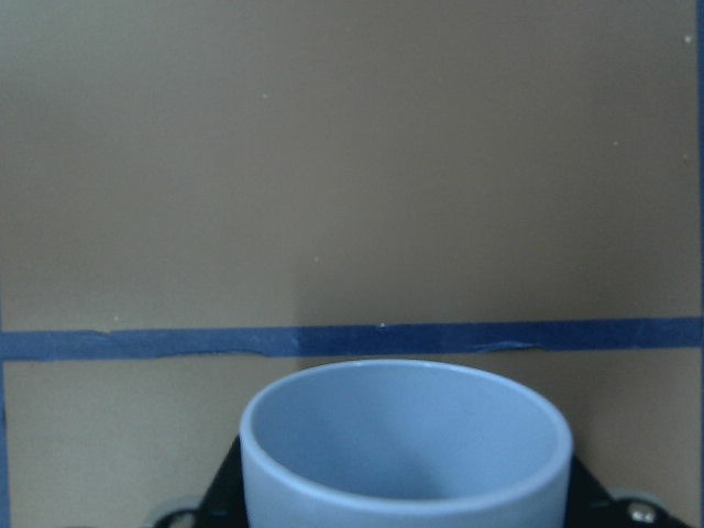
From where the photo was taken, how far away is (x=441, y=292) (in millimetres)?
164

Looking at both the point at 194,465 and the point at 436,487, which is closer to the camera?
the point at 436,487

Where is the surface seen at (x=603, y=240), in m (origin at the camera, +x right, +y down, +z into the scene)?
(0.079, -0.008, 0.162)

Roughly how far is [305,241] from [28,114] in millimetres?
98

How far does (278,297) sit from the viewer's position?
0.164 metres

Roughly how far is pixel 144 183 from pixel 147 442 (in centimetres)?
8.4

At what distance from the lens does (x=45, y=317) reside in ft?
0.544

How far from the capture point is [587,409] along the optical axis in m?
0.164

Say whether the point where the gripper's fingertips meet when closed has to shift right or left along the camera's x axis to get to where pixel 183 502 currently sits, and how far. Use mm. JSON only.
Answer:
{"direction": "left", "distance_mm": 68}

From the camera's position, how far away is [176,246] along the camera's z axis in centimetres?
16.4

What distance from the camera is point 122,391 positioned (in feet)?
0.545

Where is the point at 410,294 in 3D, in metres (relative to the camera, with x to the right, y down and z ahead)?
(0.018, 0.009, 0.164)

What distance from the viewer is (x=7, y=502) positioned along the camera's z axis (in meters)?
0.168

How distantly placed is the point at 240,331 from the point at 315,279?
0.097 feet

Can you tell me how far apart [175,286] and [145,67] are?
0.071 m

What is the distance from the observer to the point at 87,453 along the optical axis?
16.7 cm

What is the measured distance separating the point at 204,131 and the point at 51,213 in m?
0.056

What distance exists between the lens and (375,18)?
0.528 feet

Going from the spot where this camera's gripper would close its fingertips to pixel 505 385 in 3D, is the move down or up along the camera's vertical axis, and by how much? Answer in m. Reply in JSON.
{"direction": "up", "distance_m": 0.024}

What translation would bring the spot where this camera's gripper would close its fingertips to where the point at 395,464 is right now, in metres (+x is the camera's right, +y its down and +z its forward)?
(0.000, -0.001, -0.016)

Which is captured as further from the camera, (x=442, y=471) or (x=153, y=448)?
(x=153, y=448)

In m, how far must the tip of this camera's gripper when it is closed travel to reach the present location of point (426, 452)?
0.019

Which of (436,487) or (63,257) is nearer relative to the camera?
(436,487)

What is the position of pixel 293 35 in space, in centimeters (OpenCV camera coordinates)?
(-1.9, -7.3, 16.2)

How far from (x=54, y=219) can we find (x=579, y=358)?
17.5 centimetres
